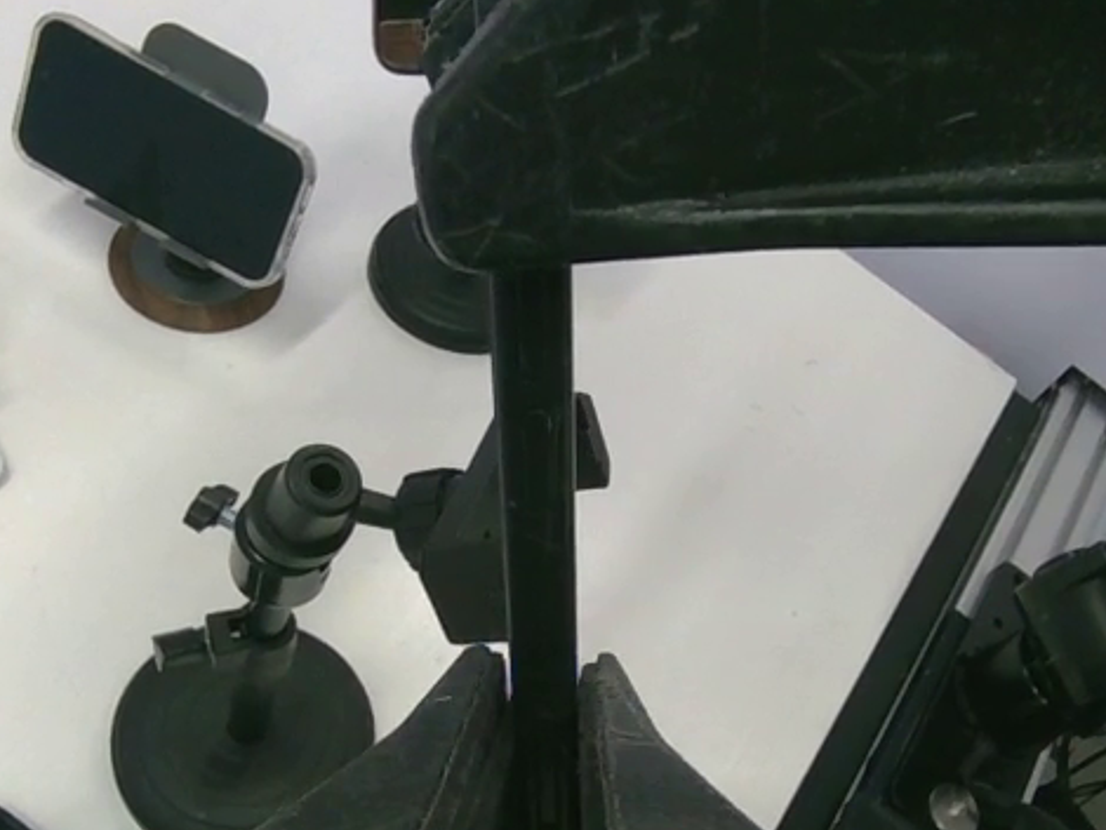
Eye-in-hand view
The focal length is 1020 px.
Operator: Is the black phone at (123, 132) wider than 50 millimeters across?
(a) No
(b) Yes
Robot: b
Operator: Camera stays still; the black phone moves. Right or left to be horizontally centred?
(a) right
(b) left
Robot: a
